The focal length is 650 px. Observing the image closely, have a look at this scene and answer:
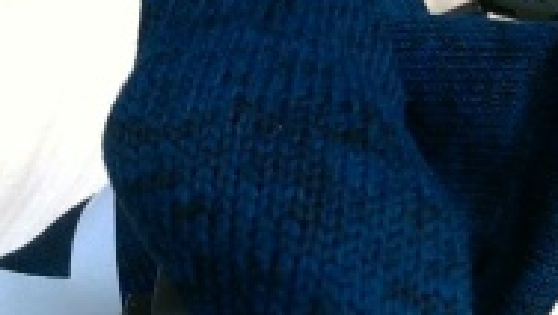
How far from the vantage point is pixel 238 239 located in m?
0.075

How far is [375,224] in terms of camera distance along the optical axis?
78mm

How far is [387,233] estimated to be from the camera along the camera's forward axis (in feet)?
0.254

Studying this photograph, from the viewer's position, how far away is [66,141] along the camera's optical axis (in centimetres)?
35.5

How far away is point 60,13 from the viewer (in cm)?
39.4

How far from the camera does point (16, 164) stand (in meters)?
0.343

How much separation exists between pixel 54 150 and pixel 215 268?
0.300 meters

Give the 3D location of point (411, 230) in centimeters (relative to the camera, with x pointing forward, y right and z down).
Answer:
(7.9, 1.6, 0.9)

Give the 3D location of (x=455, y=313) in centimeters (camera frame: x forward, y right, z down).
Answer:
(7.5, 2.0, 1.8)

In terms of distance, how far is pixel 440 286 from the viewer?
0.076 metres

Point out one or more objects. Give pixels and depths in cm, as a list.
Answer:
- knit (310,251): 7.3 cm

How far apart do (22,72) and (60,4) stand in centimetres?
5.4

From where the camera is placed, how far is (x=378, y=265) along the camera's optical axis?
0.075 m
